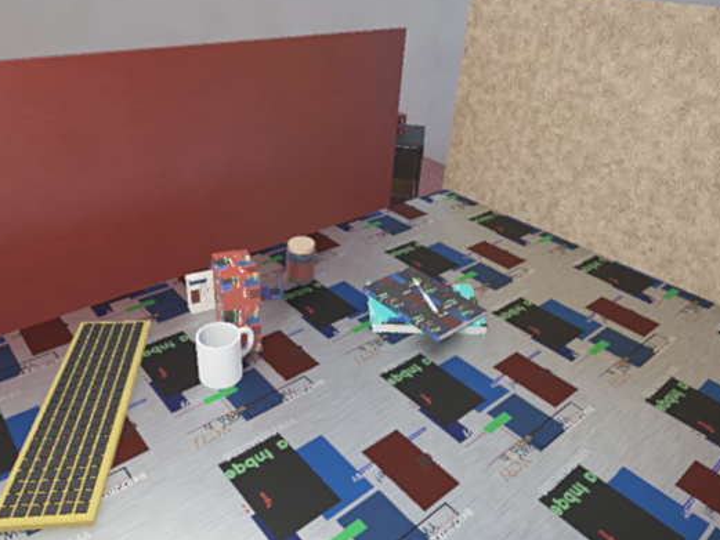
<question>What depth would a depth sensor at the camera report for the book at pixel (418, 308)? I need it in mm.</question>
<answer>1156 mm</answer>
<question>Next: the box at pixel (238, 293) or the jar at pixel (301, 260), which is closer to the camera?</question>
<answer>the box</answer>
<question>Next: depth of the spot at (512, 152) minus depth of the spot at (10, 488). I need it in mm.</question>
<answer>829 mm</answer>
